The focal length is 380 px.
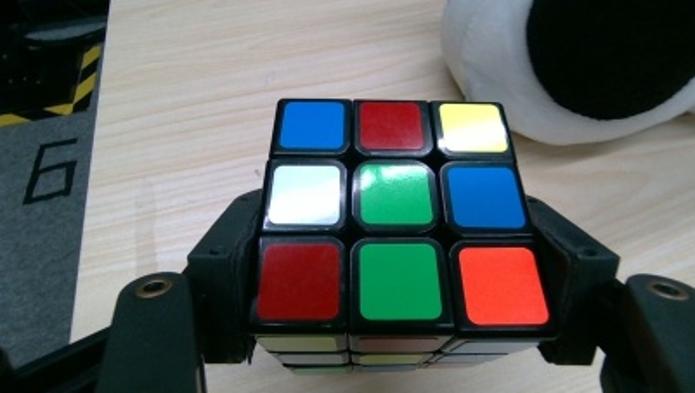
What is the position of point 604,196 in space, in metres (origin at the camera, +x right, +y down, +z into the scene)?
(0.139, 0.000, 0.200)

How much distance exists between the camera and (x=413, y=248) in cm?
6.7

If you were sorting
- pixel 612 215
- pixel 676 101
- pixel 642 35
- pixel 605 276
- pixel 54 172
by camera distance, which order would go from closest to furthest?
pixel 605 276
pixel 642 35
pixel 676 101
pixel 612 215
pixel 54 172

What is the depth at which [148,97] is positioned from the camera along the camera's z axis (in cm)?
24.8

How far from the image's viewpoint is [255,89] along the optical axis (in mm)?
252

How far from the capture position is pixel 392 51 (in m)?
0.274

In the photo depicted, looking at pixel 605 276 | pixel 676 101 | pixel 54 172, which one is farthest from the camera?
pixel 54 172

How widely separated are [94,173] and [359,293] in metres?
0.210

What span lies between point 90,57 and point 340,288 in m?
1.572

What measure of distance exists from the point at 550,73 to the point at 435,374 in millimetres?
138

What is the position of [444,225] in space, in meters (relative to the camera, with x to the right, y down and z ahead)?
(0.018, 0.005, 0.070)

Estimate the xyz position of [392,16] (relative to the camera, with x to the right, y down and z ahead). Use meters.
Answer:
(0.036, -0.145, 0.301)

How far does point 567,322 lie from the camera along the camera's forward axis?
0.066 m

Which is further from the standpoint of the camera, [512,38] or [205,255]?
[512,38]

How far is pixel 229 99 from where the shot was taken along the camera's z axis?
246 mm

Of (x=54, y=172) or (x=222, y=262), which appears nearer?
(x=222, y=262)

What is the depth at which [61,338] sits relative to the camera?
767 millimetres

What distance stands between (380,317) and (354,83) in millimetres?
215

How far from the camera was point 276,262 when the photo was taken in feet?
0.220

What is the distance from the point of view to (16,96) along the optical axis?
1.158 m

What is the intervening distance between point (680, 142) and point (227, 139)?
273 mm

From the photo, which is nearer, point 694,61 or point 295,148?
point 295,148

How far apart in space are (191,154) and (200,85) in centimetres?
6.2
